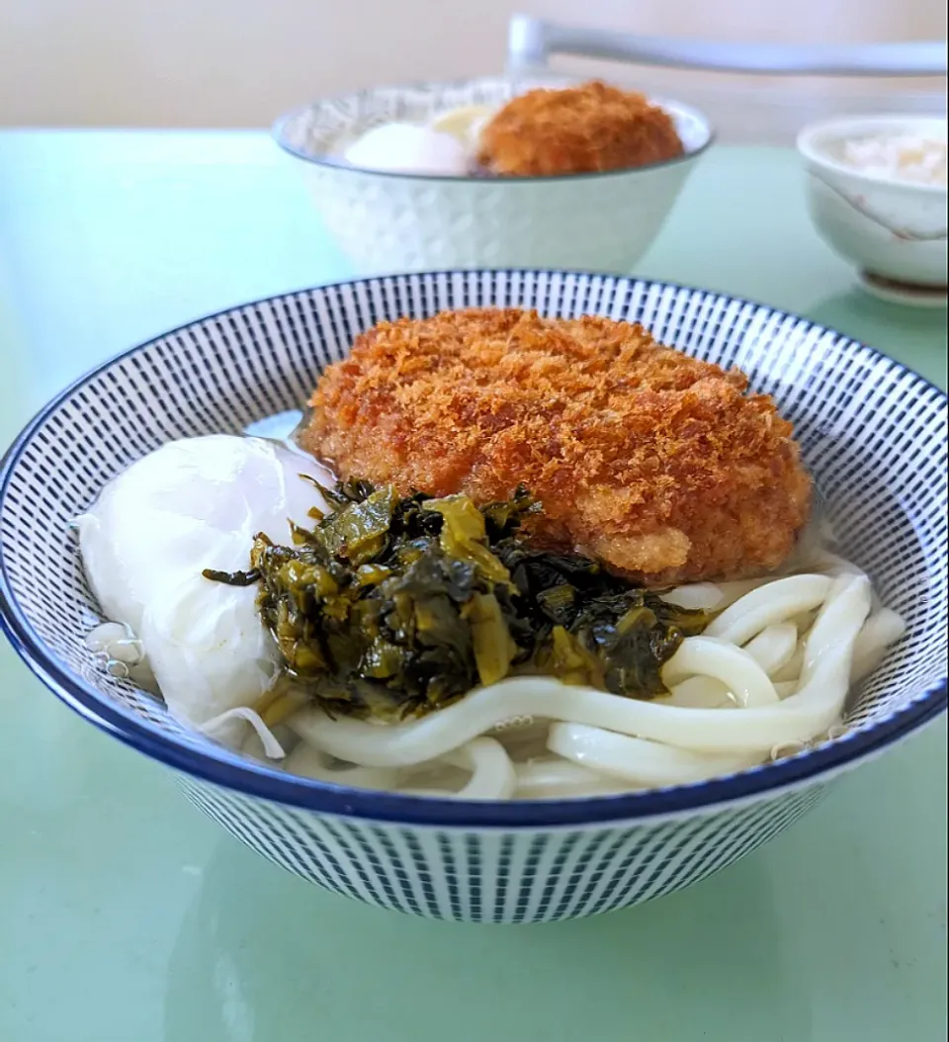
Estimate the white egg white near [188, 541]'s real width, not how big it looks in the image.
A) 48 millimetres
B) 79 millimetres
A) 48 millimetres
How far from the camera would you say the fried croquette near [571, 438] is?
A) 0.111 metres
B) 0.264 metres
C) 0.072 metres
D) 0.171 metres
B) 0.264 metres
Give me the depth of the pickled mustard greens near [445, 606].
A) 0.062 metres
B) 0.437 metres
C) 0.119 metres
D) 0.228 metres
D) 0.228 metres
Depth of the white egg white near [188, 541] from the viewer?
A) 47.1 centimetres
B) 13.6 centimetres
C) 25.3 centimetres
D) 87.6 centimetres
C) 25.3 centimetres
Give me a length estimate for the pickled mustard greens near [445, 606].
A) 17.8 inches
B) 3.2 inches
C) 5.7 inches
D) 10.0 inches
B) 3.2 inches
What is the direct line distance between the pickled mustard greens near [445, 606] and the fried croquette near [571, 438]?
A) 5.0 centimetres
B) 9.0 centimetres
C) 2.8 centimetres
A) 5.0 centimetres
